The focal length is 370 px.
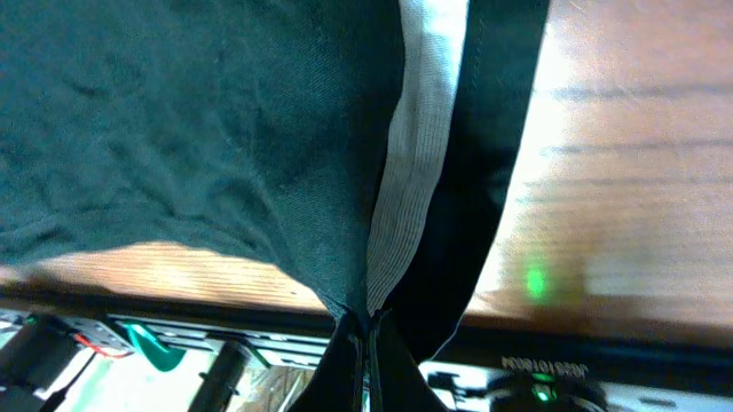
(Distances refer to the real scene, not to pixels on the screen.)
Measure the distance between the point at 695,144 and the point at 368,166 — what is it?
11.9 cm

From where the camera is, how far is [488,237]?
0.179 m

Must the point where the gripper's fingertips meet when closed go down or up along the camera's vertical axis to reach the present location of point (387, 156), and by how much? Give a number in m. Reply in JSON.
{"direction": "up", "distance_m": 0.056}

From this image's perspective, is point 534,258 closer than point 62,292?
Yes

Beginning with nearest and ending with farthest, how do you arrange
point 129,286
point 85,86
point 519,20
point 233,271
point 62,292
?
1. point 519,20
2. point 85,86
3. point 233,271
4. point 129,286
5. point 62,292

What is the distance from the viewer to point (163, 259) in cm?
29.7

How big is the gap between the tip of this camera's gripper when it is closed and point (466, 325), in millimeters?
174

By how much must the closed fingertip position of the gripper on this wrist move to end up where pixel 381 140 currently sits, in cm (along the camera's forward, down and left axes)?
(6.0, -6.2, -0.8)

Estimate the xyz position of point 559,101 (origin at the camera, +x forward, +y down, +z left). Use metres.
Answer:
(0.132, -0.037, -0.070)

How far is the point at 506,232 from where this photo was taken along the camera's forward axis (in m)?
0.182

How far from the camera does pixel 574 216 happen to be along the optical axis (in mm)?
165

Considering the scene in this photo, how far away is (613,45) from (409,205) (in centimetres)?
9.2

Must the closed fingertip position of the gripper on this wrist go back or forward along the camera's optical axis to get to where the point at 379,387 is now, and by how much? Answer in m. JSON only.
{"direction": "back", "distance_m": 0.036}

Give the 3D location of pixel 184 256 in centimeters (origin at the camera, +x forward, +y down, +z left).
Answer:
(28.3, 4.0, 13.6)

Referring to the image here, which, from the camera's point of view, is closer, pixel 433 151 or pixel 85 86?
pixel 433 151

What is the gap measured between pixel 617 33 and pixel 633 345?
0.602ft

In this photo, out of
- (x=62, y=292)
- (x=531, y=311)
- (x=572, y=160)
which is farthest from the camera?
(x=62, y=292)

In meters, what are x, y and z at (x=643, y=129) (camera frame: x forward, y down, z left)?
(0.131, -0.027, -0.100)

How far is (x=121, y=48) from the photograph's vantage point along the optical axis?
160 mm

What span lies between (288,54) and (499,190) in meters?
0.104

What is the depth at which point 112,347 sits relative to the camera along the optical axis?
0.405 metres

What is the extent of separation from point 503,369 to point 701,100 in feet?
0.561

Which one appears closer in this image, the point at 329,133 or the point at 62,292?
the point at 329,133

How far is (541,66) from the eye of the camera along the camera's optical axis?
12.5 centimetres

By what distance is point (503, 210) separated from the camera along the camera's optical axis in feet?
0.560

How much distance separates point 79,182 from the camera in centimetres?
24.1
